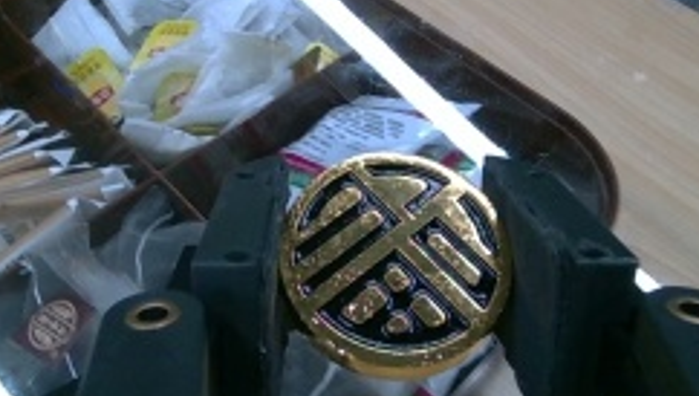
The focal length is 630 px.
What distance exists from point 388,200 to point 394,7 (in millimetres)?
194

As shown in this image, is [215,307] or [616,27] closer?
[215,307]

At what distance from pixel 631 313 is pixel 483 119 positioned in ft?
0.628

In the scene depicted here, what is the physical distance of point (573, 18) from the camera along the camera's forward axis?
37.7 centimetres

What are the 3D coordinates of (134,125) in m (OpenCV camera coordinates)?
(-0.082, -0.028, 0.236)

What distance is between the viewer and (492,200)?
0.318 ft

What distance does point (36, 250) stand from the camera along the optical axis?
0.202 metres

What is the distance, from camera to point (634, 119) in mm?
330

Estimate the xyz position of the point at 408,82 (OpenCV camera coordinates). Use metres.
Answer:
(0.025, -0.050, 0.270)

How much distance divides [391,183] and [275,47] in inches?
7.37

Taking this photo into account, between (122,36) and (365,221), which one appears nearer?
(365,221)

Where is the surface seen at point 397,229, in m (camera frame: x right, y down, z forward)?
(0.007, 0.005, 0.094)

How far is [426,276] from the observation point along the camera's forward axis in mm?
90

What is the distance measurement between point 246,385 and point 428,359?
0.94 inches

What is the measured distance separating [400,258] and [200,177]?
0.153 metres

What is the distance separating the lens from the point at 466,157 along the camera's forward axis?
24.7 centimetres

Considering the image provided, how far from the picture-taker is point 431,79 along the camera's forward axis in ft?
0.889

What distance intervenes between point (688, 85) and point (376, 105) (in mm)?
196

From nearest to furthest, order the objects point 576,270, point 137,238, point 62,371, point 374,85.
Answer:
1. point 576,270
2. point 62,371
3. point 137,238
4. point 374,85

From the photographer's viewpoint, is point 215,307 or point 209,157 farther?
point 209,157

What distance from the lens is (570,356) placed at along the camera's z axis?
77 millimetres

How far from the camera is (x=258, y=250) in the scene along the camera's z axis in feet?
0.249

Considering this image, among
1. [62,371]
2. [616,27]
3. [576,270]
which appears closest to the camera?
[576,270]
